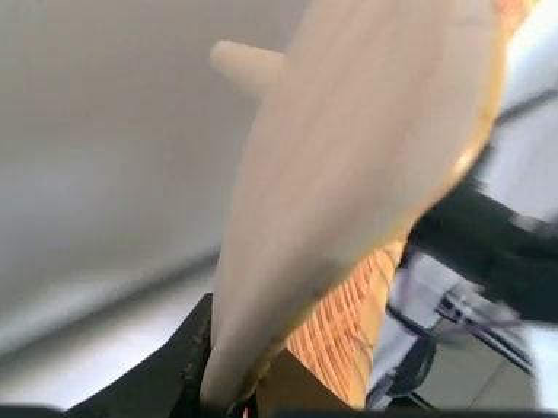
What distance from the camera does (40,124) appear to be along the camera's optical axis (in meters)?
0.152

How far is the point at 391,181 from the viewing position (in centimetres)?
6.4

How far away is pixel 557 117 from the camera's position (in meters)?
0.660

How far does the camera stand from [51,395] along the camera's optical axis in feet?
0.683

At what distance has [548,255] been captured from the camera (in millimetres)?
387

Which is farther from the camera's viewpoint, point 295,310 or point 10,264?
point 10,264

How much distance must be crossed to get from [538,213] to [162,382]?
0.706 meters

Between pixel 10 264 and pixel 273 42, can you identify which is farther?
pixel 273 42

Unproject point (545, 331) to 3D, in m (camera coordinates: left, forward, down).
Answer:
(-0.185, 0.398, 0.085)

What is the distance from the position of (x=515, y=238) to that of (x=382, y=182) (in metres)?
0.375

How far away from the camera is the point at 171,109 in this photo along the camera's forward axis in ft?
0.620

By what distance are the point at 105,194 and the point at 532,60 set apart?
44.4 centimetres

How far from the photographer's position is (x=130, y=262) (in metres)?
0.213

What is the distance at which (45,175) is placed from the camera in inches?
6.36

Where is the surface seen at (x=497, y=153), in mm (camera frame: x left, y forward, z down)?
(-211, 565, -53)

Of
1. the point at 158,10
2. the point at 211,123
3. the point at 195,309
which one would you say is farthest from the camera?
the point at 211,123

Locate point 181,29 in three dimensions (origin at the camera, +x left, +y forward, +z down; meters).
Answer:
(0.030, 0.175, -0.054)

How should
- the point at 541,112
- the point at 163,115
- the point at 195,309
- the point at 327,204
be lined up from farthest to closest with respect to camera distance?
the point at 541,112, the point at 163,115, the point at 195,309, the point at 327,204

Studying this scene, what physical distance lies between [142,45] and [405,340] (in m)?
0.629

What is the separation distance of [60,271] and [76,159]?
1.65 inches

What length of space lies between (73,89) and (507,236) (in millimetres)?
338

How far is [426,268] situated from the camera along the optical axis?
0.606 m

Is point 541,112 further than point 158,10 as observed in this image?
Yes
